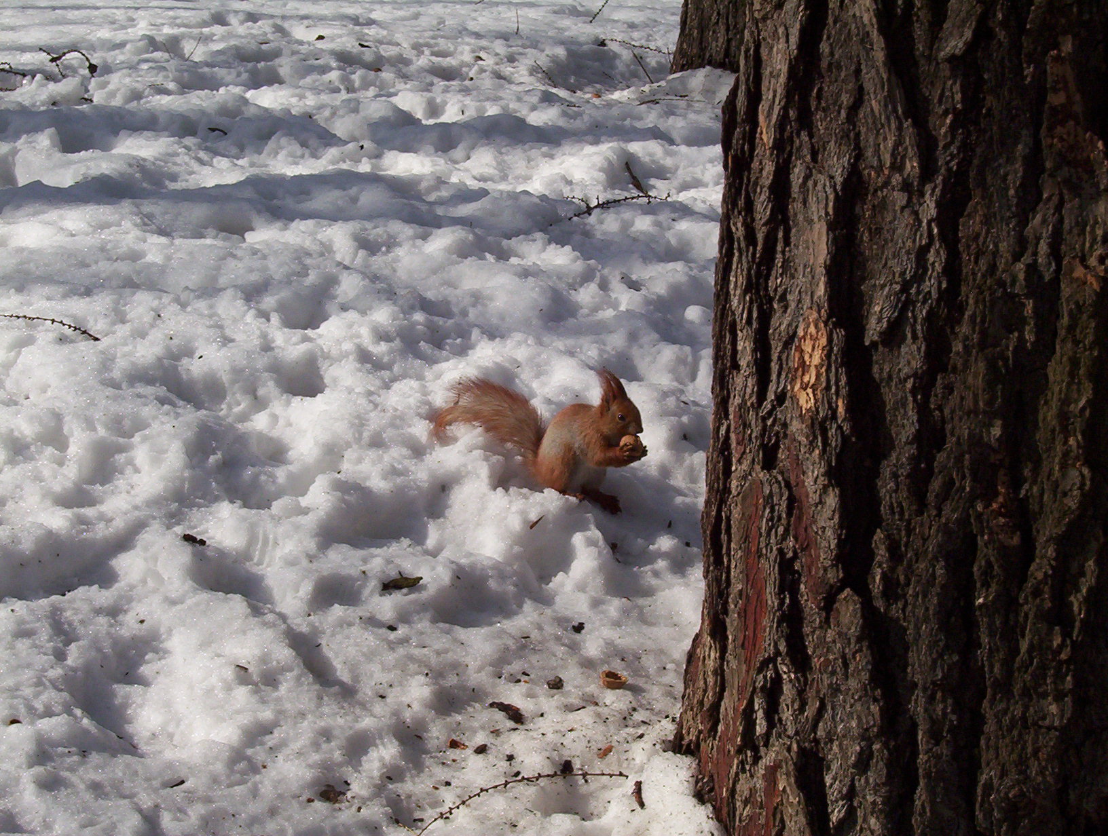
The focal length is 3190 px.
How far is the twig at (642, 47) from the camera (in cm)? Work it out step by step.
Edge pixels: (608, 38), (672, 55)
Real span ≈ 14.9 cm
Span in pixels = √((672 - 608)² + (55 - 38)²) = 66 px
Distance = focal length · real span / span in pixels = 3190 · 14.9 / 66 = 720.2 cm
